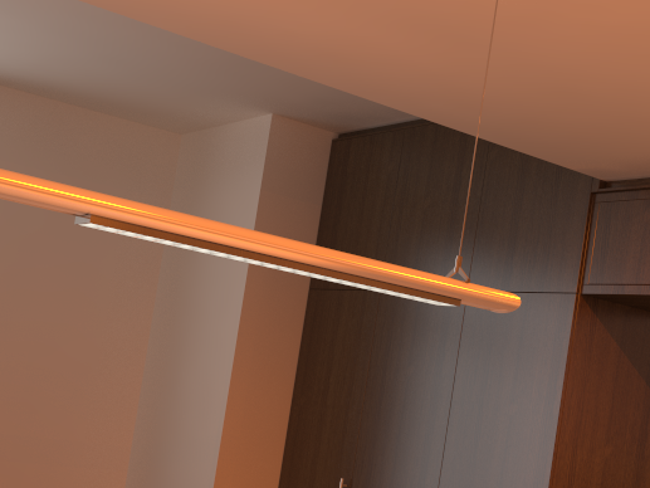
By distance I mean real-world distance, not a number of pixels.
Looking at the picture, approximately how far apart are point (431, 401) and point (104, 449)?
2.35m

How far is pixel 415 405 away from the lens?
16.7 feet

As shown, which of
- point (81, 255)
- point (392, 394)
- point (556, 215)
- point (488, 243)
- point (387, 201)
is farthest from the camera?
point (81, 255)

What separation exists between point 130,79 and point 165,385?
175 centimetres

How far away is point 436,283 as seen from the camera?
2406 millimetres

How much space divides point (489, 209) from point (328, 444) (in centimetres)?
150

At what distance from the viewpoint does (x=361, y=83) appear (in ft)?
11.9

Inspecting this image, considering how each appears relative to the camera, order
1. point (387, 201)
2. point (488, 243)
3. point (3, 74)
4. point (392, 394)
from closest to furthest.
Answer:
point (488, 243)
point (392, 394)
point (387, 201)
point (3, 74)

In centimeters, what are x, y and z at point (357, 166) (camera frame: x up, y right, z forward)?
(40, 17, 587)

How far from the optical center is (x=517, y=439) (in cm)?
451

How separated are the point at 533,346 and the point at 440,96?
1.36m

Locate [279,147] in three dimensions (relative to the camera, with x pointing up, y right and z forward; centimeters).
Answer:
(50, -24, 594)

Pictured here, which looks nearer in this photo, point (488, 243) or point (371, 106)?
point (488, 243)

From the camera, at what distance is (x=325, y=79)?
3661mm

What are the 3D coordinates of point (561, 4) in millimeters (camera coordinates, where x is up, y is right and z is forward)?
(568, 563, 2717)

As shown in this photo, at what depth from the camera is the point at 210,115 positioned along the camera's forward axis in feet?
20.2

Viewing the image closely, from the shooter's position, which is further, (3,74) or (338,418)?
(3,74)

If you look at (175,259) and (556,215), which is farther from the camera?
(175,259)

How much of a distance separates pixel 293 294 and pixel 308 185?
0.59 m

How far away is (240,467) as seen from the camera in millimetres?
5754

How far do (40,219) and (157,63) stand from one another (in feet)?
4.86

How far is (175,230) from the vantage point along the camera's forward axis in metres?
2.08

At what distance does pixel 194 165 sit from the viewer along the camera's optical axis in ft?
21.5
